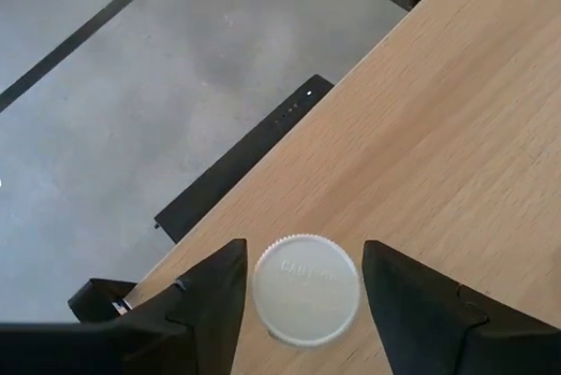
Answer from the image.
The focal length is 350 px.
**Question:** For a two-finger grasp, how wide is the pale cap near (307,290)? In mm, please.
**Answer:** 26 millimetres

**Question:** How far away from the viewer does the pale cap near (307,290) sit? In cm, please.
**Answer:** 8.1 centimetres

